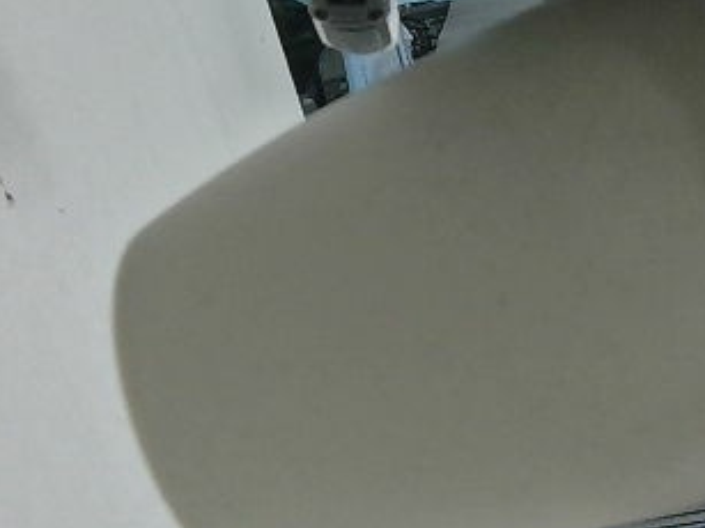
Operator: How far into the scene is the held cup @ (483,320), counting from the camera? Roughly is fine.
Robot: Approx. 0.11 m
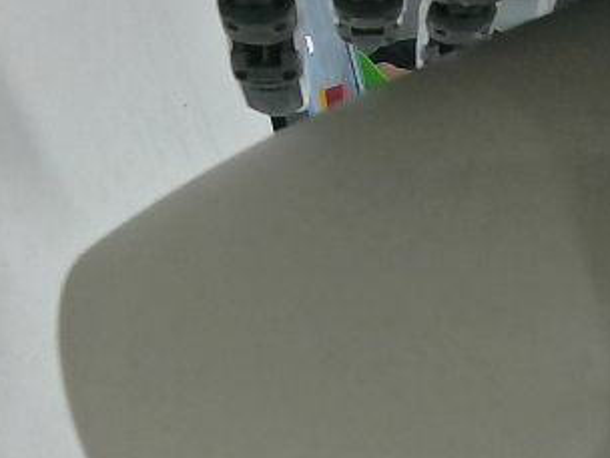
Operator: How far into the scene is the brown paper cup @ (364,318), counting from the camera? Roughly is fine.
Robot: Approx. 0.11 m
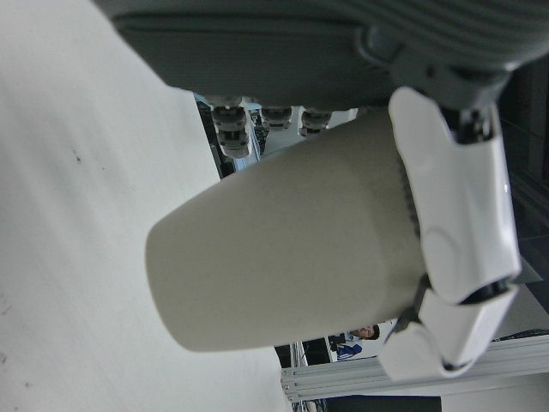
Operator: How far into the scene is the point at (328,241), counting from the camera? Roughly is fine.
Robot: Approx. 0.11 m
